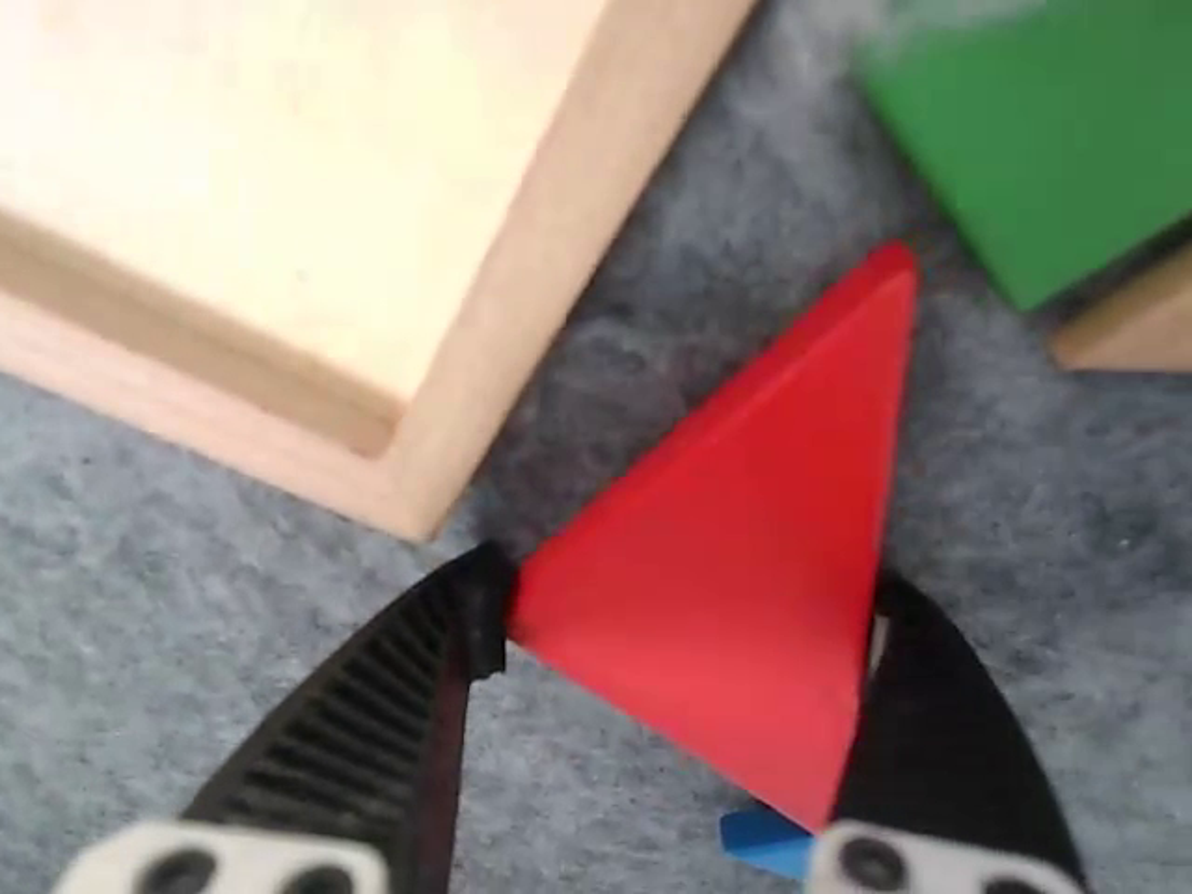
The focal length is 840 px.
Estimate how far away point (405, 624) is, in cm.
10.2
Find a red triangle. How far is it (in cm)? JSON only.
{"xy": [701, 596], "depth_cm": 10.6}
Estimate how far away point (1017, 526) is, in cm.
10.8
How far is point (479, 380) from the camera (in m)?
0.089
